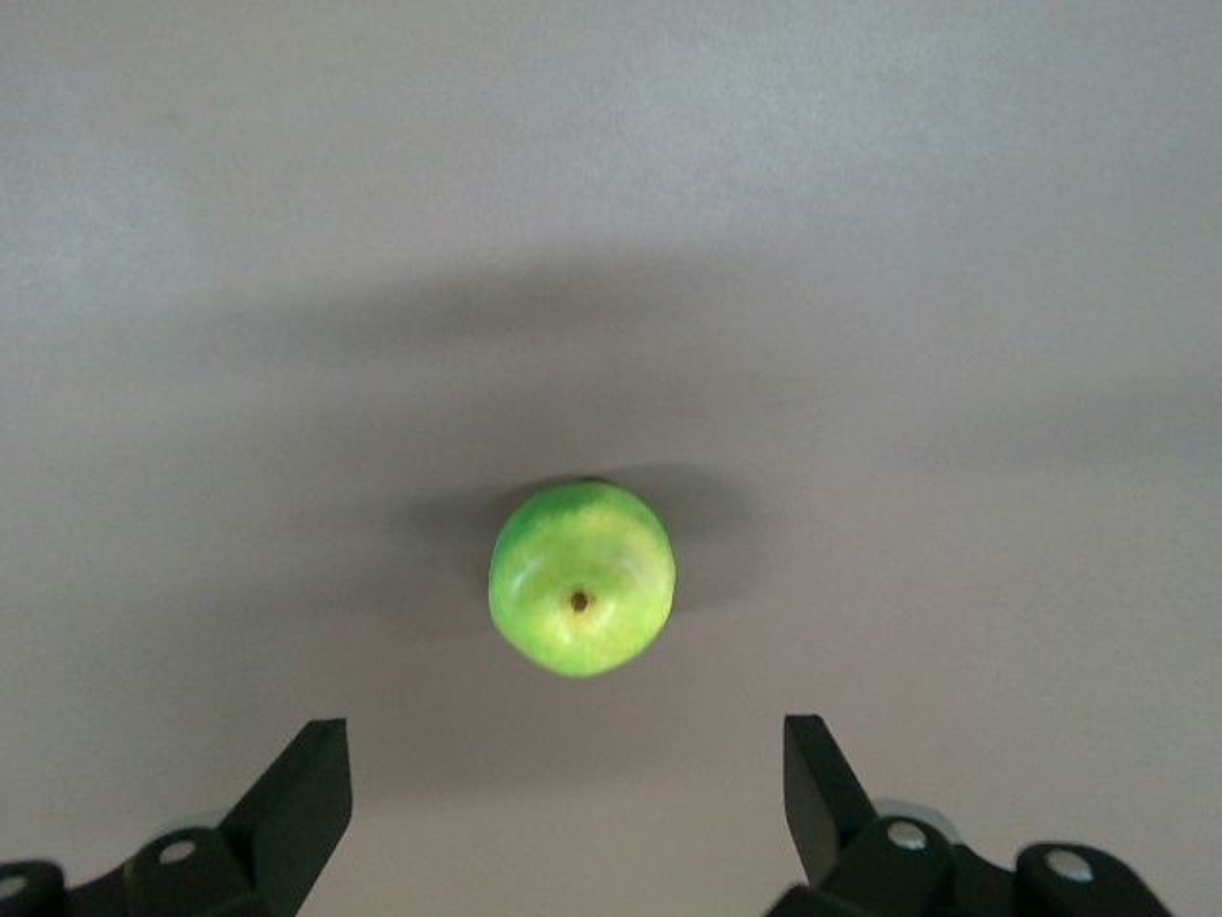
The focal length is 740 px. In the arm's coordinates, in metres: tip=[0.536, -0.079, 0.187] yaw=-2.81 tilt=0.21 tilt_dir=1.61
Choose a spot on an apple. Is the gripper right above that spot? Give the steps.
Apple: at (583, 558)
Spot straight below the gripper: (612, 461)
Offset right in the image ≈ -0.008 m
Offset up in the image ≈ -0.021 m
Image right, in the arm's axes = (cos(yaw), sin(yaw)) = (cos(-2.81), sin(-2.81)) = (-0.946, -0.326)
Image up, in the arm's axes = (-sin(yaw), cos(yaw)) = (0.326, -0.946)
Move = offset right * image right + offset up * image up = -0.008 * (-0.946, -0.326) + (-0.021) * (0.326, -0.946) = (0.001, 0.022) m
Target = tip + move = (0.536, -0.079) + (0.001, 0.022) = (0.537, -0.057) m
Length of the move = sqrt(0.001^2 + 0.022^2) = 0.022 m
Lined up (within 0.02 m)? 0.022 >= 0.02, so no
